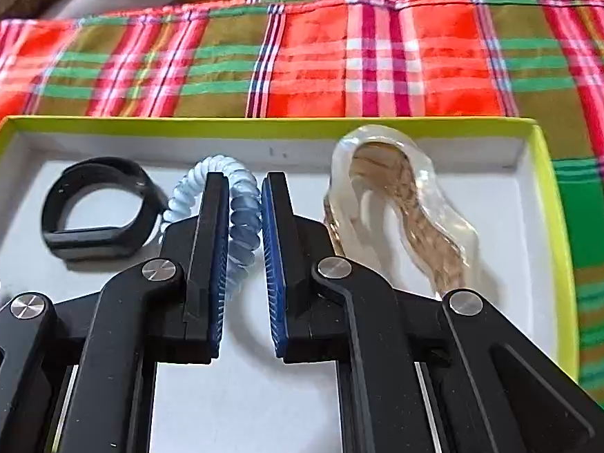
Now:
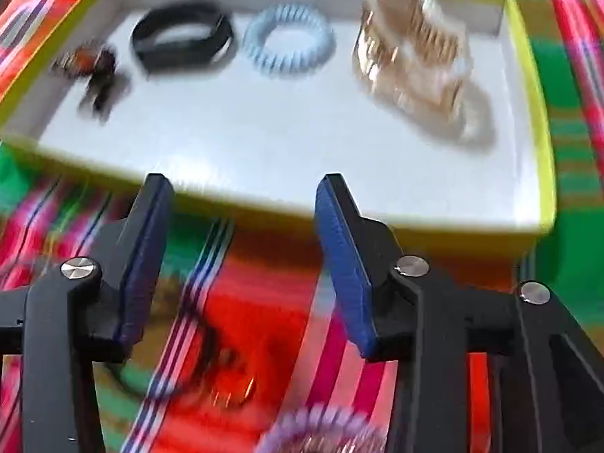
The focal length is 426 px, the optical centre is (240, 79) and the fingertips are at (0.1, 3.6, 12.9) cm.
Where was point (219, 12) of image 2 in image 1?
[145, 175]
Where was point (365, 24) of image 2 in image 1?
[336, 198]
